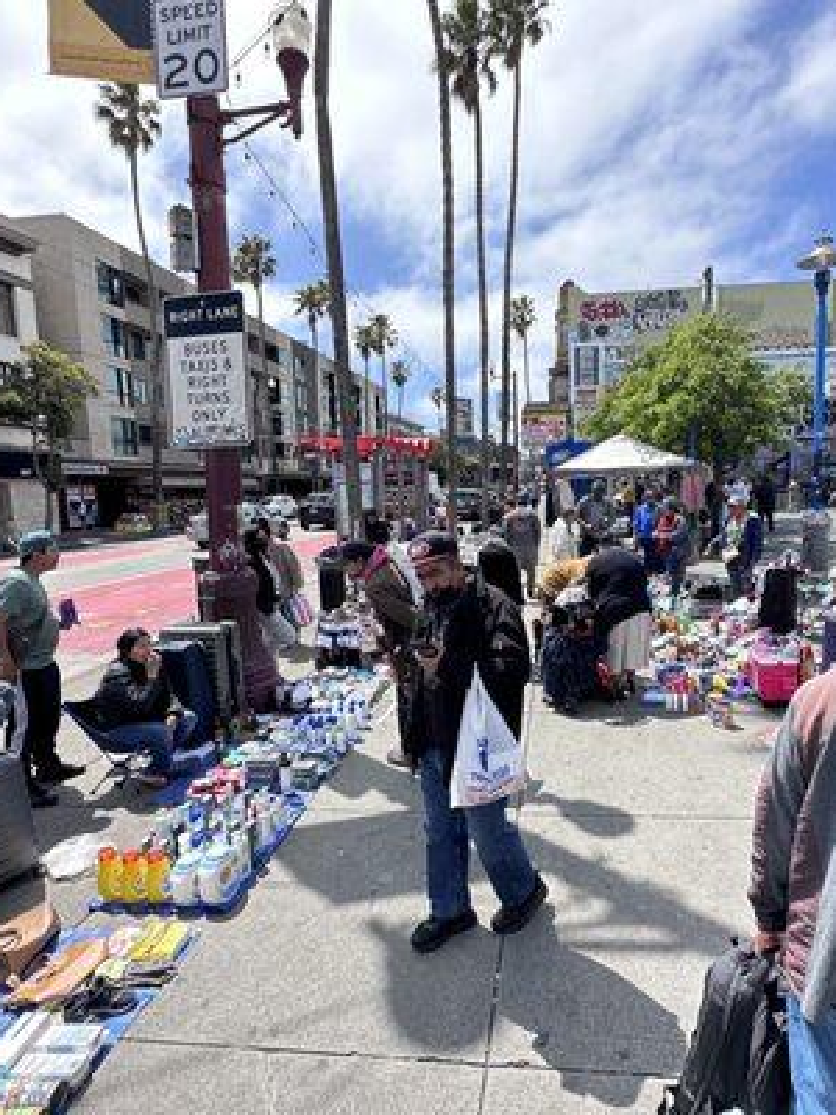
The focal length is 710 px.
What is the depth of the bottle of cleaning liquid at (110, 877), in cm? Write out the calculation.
Edges: (109, 845), (109, 903)
Physical span ~ 30.4 cm
Span in the image = 903 - 845 = 58 px
Distance from the camera = focal length * physical span / span in the image = 710 * 30.4 / 58 = 372.1 cm
